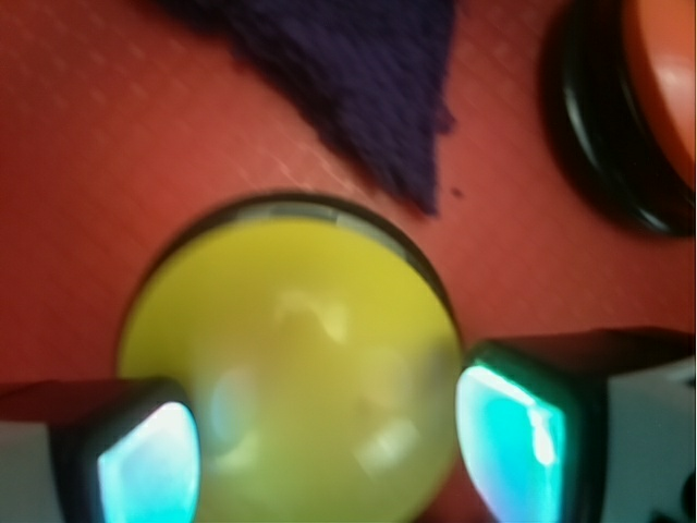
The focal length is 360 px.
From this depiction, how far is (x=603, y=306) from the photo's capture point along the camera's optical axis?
110 millimetres

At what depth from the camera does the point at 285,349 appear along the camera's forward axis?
0.066 m

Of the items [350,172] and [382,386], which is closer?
[382,386]

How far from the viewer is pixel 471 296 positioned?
0.106m

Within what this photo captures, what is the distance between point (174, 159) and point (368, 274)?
0.218ft

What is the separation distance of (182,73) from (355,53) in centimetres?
5.0

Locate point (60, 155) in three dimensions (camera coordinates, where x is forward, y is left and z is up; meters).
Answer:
(0.096, 0.076, 0.031)

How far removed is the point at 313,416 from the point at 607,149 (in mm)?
101

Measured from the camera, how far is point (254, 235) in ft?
0.223

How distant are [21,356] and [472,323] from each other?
13.3 centimetres

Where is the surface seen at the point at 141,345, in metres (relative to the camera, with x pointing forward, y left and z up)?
(0.069, 0.037, -0.016)

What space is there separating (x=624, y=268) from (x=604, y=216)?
0.019 meters

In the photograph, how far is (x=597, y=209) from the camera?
0.109 metres

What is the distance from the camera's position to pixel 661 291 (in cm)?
11.2

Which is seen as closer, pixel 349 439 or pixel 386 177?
pixel 349 439

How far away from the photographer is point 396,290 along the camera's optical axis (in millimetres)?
69

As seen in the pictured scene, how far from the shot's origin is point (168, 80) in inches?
3.84

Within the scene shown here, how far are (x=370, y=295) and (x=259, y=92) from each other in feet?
0.226

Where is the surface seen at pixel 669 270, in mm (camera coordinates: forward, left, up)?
(113, -116, -1)

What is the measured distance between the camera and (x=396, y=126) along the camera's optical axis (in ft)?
0.286

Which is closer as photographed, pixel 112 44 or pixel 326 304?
pixel 326 304
